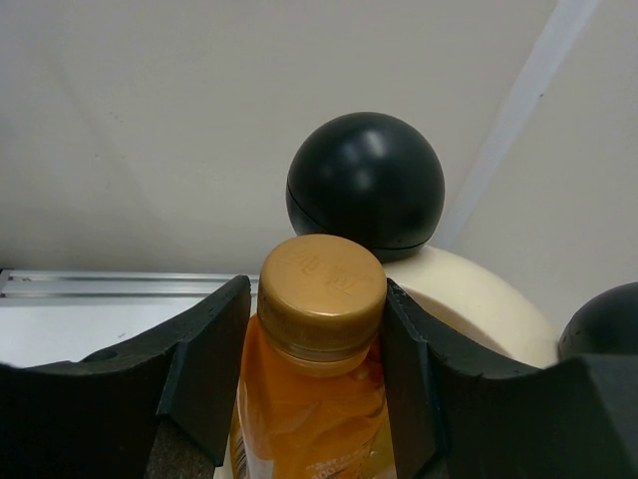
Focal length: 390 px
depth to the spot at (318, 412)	5.2 inches
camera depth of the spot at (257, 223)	23.3 inches
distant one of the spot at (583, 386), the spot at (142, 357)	the spot at (142, 357)
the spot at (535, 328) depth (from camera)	6.3 inches
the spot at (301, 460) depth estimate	5.5 inches
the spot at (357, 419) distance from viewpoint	5.4 inches
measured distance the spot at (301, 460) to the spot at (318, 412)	1.0 inches
